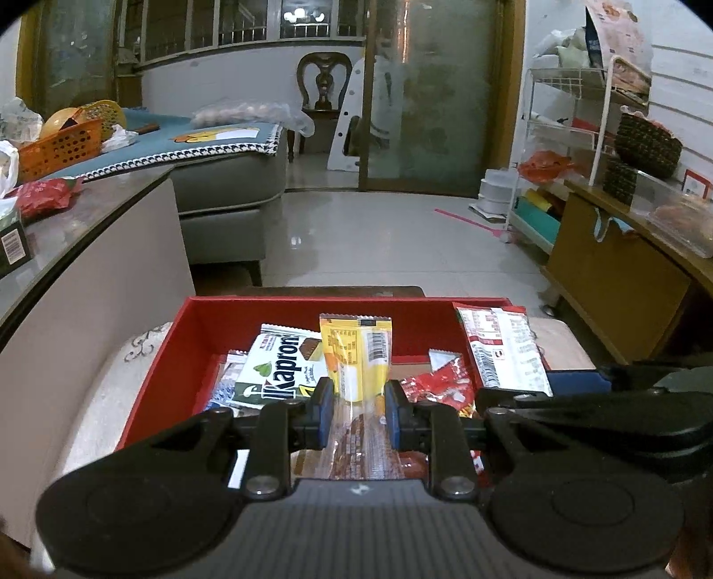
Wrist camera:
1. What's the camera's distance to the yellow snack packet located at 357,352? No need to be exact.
The yellow snack packet located at 357,352 lies at roughly 173 millimetres from the camera.
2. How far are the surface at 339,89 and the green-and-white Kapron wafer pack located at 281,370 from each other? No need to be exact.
A string stretched from the surface at 339,89 to the green-and-white Kapron wafer pack located at 281,370 would measure 2957 millimetres.
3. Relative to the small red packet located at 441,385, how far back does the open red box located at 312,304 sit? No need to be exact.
The difference in camera distance, the open red box located at 312,304 minus the small red packet located at 441,385, is 51 millimetres.
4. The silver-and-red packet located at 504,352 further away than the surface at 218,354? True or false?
false
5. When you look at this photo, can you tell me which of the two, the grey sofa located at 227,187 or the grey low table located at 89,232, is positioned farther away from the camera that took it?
Comparing the grey low table located at 89,232 and the grey sofa located at 227,187, the more distant object is the grey sofa.
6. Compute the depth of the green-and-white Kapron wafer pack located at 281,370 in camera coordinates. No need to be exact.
The picture puts the green-and-white Kapron wafer pack located at 281,370 at a depth of 184 millimetres.
